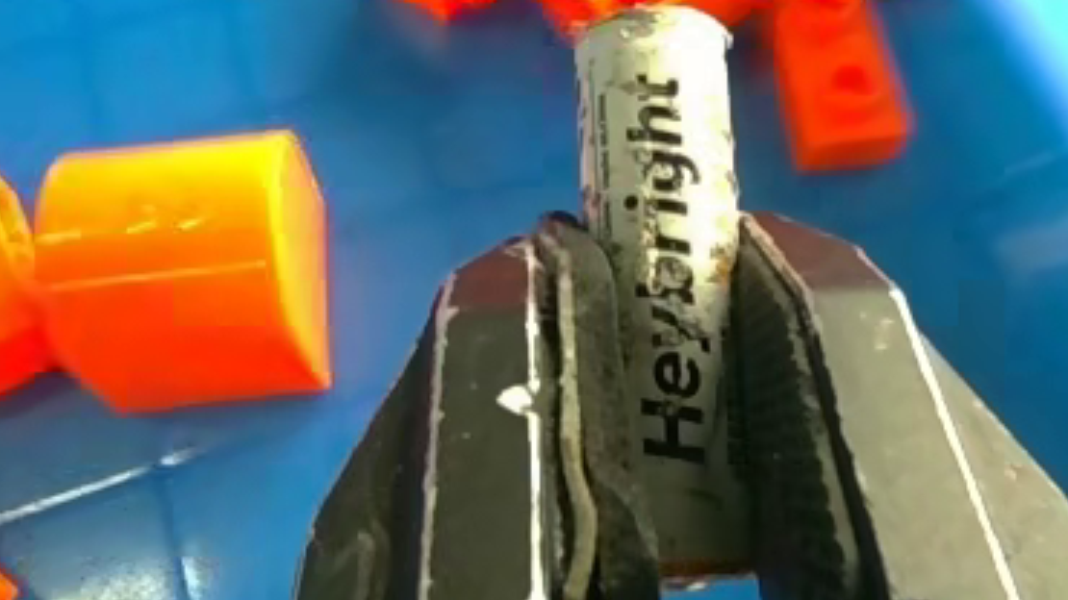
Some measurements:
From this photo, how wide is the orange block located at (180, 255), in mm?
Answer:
37 mm
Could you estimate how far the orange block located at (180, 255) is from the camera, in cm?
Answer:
13.9 cm
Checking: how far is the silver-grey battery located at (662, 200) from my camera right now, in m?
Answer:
0.093 m
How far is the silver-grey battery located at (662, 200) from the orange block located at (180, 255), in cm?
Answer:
7.1 cm
